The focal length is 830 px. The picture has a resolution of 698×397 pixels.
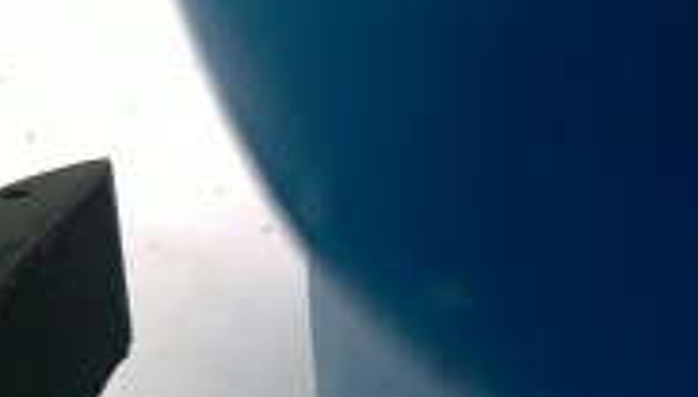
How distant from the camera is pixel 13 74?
20.6cm

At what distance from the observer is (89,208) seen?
9.2 cm

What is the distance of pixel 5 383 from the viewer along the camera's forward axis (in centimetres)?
7.9

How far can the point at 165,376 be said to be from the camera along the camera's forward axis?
16.7 cm

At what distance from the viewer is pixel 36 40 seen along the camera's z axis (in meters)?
0.211

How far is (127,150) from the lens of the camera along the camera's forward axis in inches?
7.62

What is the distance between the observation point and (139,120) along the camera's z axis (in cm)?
19.8

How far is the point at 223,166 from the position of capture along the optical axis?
190 millimetres

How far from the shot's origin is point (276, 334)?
0.170 meters
